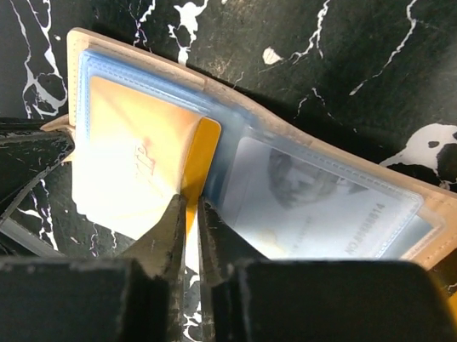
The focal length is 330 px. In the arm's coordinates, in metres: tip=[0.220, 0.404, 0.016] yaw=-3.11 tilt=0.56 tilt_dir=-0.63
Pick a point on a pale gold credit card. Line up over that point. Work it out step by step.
Pale gold credit card: at (130, 162)
Going straight down, the gripper lands at: (193, 205)
Error right in the picture ~ -0.026 m
Error up in the picture ~ 0.020 m
Picture right, in the arm's axes = (cos(yaw), sin(yaw)) = (cos(-3.11), sin(-3.11)) = (-1.000, -0.032)
Picture up, in the arm's axes = (-sin(yaw), cos(yaw)) = (0.032, -1.000)
Move = error right * picture right + error up * picture up = -0.026 * (-1.000, -0.032) + 0.020 * (0.032, -1.000) = (0.027, -0.019) m
New position = tip + move = (0.220, 0.404) + (0.027, -0.019) = (0.247, 0.385) m
Length of the move = sqrt(0.027**2 + (-0.019)**2) = 0.033 m
Lined up already (within 0.02 m)? 0.033 >= 0.02, so no
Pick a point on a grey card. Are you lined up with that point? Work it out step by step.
Grey card: at (322, 201)
Going straight down, the gripper lands at: (193, 205)
Error right in the picture ~ 0.053 m
Error up in the picture ~ 0.020 m
Picture right, in the arm's axes = (cos(yaw), sin(yaw)) = (cos(-3.11), sin(-3.11)) = (-1.000, -0.032)
Picture up, in the arm's axes = (-sin(yaw), cos(yaw)) = (0.032, -1.000)
Move = error right * picture right + error up * picture up = 0.053 * (-1.000, -0.032) + 0.020 * (0.032, -1.000) = (-0.052, -0.022) m
New position = tip + move = (0.220, 0.404) + (-0.052, -0.022) = (0.168, 0.382) m
Length of the move = sqrt((-0.052)**2 + (-0.022)**2) = 0.056 m
Lined up (within 0.02 m)? 0.056 >= 0.02, so no
